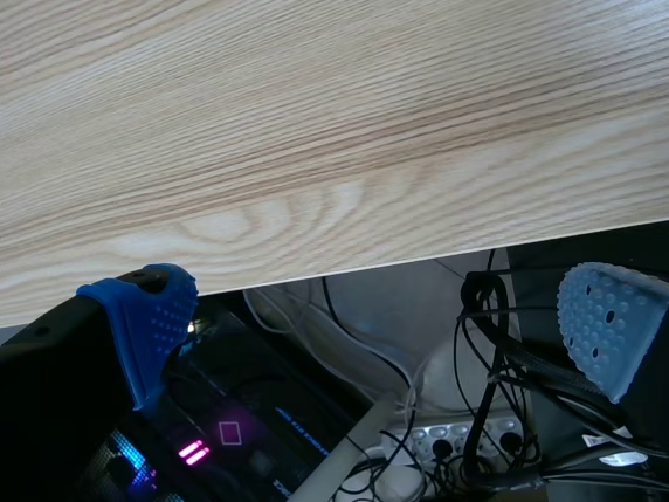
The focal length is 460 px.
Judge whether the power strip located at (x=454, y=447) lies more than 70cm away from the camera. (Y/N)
Y
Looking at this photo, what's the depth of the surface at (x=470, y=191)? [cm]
approx. 16.0cm
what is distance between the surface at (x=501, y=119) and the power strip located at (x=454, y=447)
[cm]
approx. 87.1cm
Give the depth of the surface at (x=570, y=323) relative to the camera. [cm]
approx. 10.3cm
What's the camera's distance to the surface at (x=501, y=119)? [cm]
approx. 15.5cm
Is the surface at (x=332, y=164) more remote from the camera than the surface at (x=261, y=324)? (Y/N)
N
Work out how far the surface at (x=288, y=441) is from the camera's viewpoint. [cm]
approx. 79.7cm
